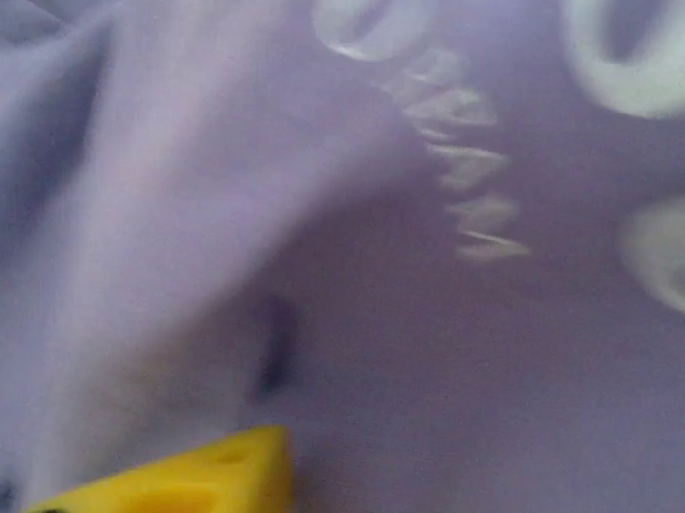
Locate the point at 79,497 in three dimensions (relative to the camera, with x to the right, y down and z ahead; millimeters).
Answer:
(-32, 29, 70)

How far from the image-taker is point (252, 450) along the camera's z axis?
82 millimetres

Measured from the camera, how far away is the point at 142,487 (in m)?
0.072

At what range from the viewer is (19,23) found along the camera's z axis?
6.27 inches

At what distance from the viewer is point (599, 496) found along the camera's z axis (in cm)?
7.0

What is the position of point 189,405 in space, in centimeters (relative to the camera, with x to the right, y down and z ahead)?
(-2.6, 2.6, 9.8)

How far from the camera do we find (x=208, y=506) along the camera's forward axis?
2.82 inches

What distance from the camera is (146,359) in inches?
3.73

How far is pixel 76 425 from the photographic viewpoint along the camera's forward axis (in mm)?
97

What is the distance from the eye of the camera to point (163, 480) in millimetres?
74

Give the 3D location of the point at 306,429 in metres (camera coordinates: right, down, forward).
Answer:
(-0.006, 0.029, 0.094)

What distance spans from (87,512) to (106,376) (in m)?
0.032

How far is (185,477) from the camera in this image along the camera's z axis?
7.5 cm
